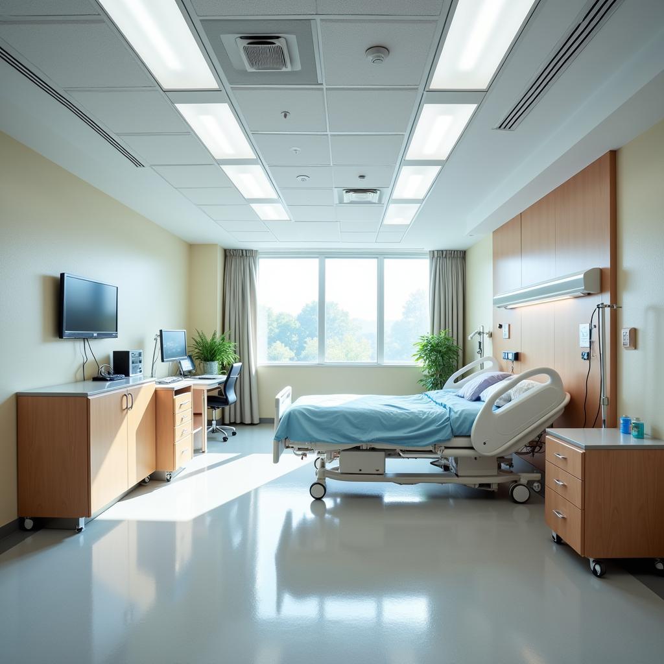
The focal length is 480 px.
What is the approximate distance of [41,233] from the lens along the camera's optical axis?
12.2ft

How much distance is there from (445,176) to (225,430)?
4.56 m

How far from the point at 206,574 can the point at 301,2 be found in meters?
3.00

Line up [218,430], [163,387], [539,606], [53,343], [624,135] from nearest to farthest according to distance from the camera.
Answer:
[539,606]
[624,135]
[53,343]
[163,387]
[218,430]

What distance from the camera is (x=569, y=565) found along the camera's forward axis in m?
2.95

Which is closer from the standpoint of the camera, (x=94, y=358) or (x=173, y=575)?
(x=173, y=575)

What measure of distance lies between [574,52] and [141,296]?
480 cm

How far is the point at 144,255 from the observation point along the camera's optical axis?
18.6ft

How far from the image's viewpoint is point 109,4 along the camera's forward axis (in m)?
2.17

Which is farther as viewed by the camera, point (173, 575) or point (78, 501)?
point (78, 501)

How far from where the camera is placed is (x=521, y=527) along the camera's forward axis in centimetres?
357

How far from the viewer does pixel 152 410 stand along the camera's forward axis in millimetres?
4559

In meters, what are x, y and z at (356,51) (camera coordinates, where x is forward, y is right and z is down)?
(2.48, 0.13, -1.45)

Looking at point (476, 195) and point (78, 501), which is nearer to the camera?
point (78, 501)

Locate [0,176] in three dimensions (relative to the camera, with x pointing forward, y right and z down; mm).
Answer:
(3322, -2299, -1079)

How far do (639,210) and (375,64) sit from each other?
202 cm

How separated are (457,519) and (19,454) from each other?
10.8ft

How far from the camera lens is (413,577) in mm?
2783

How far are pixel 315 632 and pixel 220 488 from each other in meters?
2.36

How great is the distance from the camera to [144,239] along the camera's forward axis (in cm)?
567

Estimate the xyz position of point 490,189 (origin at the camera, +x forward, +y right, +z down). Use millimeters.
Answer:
(4770, 1581, -1419)

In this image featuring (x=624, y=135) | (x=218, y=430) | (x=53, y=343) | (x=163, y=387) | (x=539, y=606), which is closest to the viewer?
(x=539, y=606)

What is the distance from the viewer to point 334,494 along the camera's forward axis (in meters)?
4.33
